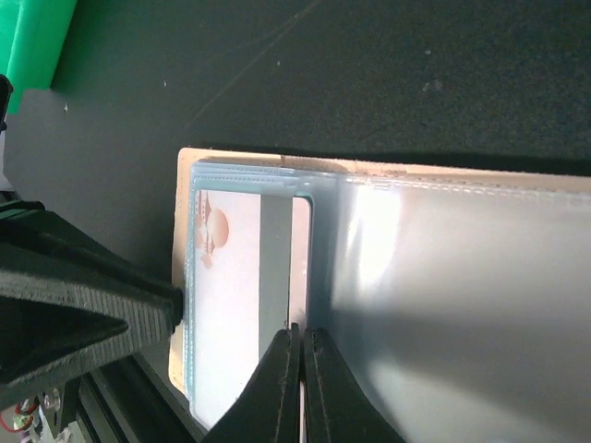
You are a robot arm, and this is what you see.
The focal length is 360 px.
Operator: Which way is the green bin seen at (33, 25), left or right of the gripper jaws?
a) right
b) left
Robot: b
Operator: Gripper-frame vertical error to the green bin?
a) down by 0.086 metres
b) up by 0.086 metres
Robot: b
Operator: How far is the green bin in front of your fingers, counting only the direction they point?
a) 0.096 metres
b) 0.199 metres
Robot: b
